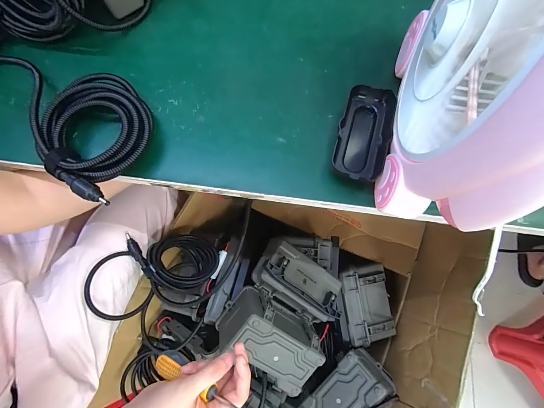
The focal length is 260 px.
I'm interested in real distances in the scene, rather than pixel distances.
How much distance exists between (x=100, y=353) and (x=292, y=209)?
47.9 cm

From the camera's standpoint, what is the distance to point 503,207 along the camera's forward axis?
13.4 centimetres

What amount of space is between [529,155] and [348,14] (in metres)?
0.327

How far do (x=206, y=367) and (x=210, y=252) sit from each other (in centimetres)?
23.7

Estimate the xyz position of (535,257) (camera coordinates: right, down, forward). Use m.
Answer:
(0.934, 0.189, 0.921)

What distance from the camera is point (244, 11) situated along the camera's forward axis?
0.350 metres

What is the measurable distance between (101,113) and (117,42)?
0.352 feet

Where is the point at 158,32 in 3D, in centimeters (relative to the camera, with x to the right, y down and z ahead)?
(-15.3, -23.1, 35.1)

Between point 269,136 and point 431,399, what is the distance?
1.750 feet

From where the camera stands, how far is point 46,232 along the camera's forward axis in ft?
1.622

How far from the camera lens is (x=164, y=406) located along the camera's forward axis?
26.4cm

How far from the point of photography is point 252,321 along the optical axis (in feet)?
1.295

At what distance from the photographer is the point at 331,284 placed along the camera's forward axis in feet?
1.664

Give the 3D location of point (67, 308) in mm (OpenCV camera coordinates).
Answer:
(-301, 154, 381)

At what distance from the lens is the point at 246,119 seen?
311 millimetres

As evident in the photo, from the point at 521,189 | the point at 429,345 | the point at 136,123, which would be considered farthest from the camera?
the point at 429,345

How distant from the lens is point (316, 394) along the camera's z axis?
0.496 meters

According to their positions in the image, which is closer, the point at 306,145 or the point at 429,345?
the point at 306,145

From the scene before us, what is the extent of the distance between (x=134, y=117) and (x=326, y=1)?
0.295 m

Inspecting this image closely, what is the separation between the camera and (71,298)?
38.8 cm

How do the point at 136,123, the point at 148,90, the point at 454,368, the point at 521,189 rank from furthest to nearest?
the point at 454,368, the point at 148,90, the point at 136,123, the point at 521,189

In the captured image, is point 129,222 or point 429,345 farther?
point 429,345

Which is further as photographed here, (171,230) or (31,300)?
(171,230)
